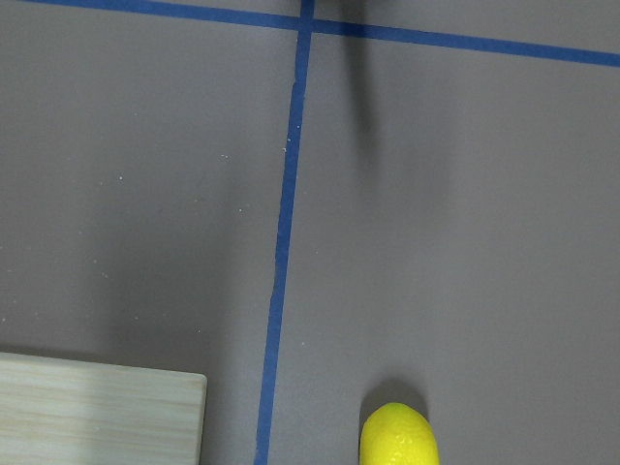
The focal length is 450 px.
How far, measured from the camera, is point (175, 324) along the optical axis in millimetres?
335

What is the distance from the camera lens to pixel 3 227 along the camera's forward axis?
33.2 centimetres

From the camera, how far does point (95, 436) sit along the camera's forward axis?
0.319 m

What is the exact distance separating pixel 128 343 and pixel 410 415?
0.693 feet

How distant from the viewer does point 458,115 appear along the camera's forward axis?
342 mm

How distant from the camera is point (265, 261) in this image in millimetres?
337

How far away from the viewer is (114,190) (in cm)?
33.4

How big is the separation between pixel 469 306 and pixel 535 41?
0.210 meters

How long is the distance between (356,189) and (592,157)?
18.4 cm

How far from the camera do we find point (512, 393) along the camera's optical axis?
0.341 m

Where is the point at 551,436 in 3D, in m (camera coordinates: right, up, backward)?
(0.184, -0.157, -0.342)

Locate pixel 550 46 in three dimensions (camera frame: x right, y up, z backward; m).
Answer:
(0.184, 0.142, -0.343)

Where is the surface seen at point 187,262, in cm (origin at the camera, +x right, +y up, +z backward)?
(-9.3, -2.3, -33.5)

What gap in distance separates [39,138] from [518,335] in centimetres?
39.1

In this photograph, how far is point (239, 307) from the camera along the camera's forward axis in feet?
1.103

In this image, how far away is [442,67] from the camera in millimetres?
341

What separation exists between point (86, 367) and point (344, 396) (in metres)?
0.189

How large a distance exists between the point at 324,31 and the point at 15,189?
0.260 metres
